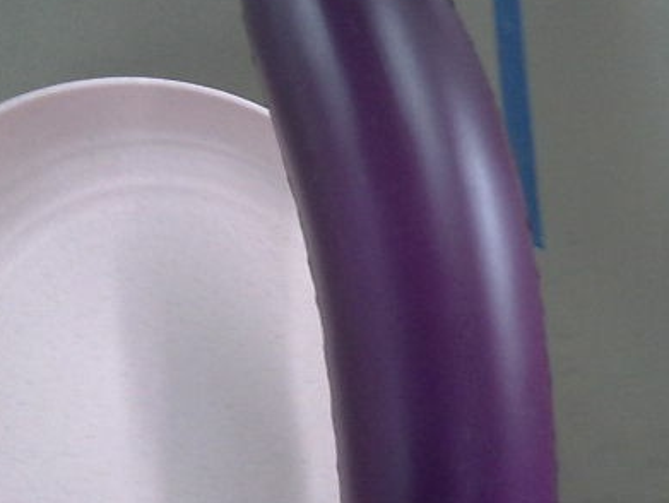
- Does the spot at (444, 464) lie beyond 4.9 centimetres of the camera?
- Yes
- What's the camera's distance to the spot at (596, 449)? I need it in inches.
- 10.8 inches
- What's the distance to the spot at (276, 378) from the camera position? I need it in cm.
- 28.1 centimetres
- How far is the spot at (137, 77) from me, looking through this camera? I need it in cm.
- 30.4 centimetres
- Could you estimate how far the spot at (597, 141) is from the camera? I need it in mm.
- 282 millimetres
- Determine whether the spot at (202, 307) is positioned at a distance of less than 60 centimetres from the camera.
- Yes
